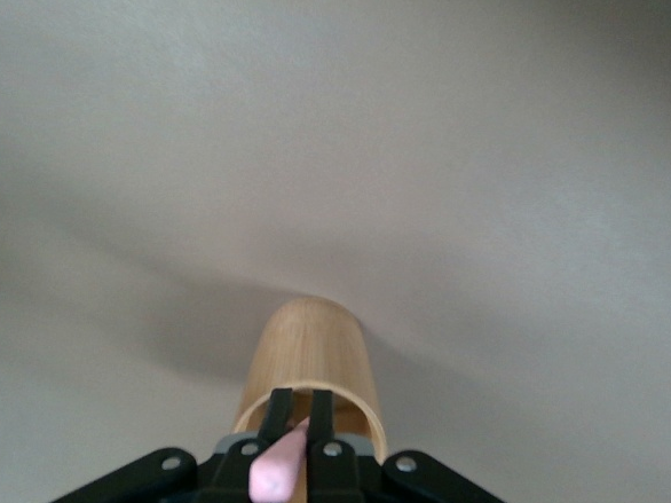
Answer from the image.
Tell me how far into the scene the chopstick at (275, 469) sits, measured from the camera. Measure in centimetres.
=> Around 10.7 cm
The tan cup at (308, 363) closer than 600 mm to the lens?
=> Yes
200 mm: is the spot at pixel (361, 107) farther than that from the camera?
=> Yes
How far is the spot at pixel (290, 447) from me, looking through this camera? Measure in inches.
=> Around 4.6 in
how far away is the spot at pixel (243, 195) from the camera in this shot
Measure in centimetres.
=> Around 31.5 cm
